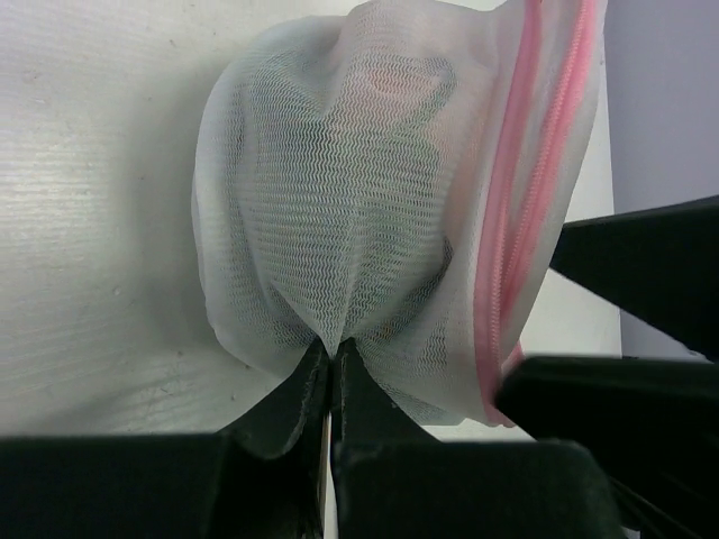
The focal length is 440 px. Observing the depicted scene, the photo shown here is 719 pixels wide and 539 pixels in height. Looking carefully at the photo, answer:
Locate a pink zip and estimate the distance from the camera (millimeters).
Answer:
(528, 202), 111 millimeters

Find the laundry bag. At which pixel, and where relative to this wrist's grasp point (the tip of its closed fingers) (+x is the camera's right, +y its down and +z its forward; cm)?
(337, 202), offset (0.0, -4.4, -2.6)

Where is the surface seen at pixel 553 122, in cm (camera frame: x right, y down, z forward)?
(4.5, -3.6, 10.6)

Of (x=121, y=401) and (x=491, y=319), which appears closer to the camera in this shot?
(x=491, y=319)

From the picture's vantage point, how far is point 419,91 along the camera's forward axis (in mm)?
122

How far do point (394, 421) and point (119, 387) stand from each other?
12.7cm

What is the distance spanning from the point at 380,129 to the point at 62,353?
13.0 centimetres

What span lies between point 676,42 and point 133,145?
72.6 cm

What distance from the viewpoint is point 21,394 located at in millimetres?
140

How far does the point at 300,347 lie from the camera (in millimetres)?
146

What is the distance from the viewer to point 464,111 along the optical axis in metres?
0.121

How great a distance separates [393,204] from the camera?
12.3 cm

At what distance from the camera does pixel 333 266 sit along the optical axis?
126mm

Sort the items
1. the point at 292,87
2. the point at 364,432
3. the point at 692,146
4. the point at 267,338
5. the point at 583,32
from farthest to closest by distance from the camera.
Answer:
the point at 692,146 > the point at 267,338 > the point at 292,87 > the point at 583,32 > the point at 364,432

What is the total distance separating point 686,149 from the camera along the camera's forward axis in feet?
1.990

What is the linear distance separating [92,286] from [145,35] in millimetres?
100

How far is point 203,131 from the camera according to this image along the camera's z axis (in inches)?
5.62

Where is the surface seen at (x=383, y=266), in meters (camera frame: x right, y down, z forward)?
(0.005, -0.002, 0.127)

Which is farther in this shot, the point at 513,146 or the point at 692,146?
the point at 692,146
